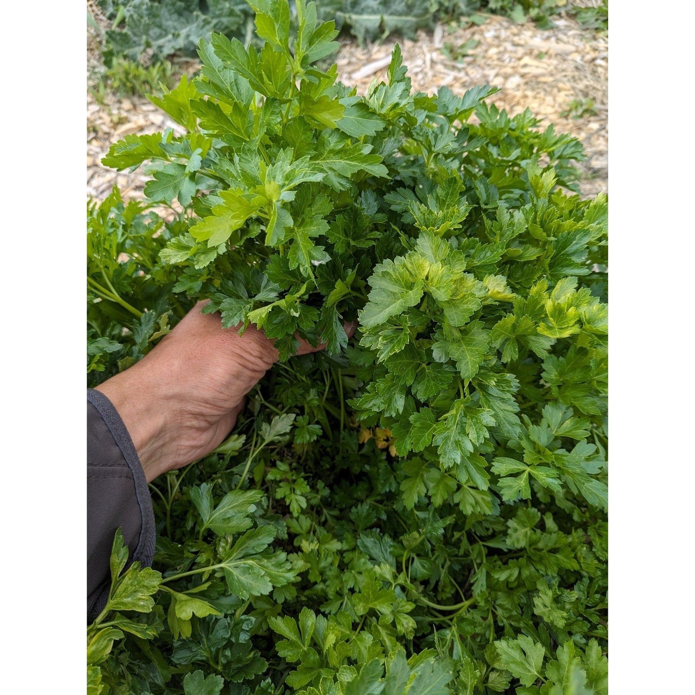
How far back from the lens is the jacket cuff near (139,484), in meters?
Looks like 0.456 meters.
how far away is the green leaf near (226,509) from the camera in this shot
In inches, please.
Approximately 19.3 inches.
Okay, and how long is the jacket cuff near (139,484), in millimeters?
It's about 109 millimeters long.
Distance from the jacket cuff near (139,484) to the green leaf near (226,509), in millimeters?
It comes to 62 millimeters.
